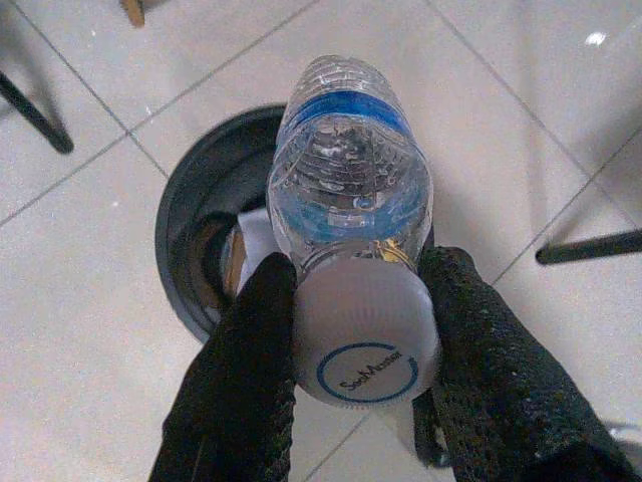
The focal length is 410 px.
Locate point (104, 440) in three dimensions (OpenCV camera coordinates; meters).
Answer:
(-0.300, 0.272, 0.550)

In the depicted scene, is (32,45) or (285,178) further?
(32,45)

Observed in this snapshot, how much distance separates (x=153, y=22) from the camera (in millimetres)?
627

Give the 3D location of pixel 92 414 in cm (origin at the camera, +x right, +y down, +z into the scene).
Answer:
(-31.8, 23.7, 55.1)

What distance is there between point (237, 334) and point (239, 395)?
0.010 m

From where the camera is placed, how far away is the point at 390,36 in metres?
0.691

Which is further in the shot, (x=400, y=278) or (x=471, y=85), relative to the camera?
(x=471, y=85)

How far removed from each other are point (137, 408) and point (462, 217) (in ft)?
1.859

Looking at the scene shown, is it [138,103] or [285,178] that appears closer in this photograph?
[285,178]

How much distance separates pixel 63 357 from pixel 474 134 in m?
0.718

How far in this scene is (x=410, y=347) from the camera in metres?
0.071

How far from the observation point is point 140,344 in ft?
1.869

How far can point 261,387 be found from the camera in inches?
2.45

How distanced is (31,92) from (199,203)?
380 millimetres

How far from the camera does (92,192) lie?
0.585 meters

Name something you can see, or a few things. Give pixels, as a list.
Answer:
- clear plastic bottle (351, 192)

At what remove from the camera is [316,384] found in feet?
0.257

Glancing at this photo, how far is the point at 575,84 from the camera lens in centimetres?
72.5
